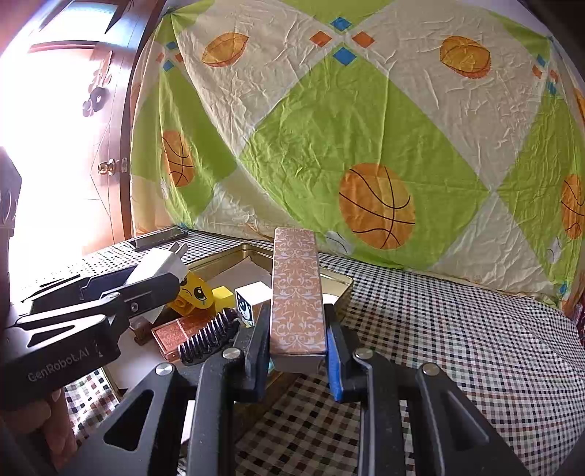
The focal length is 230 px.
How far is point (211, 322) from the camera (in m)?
0.18
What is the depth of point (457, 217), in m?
0.34
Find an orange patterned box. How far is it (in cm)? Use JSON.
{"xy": [297, 323], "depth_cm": 9.6}
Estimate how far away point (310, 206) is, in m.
0.44
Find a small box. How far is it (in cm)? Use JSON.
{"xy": [251, 296], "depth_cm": 20.9}
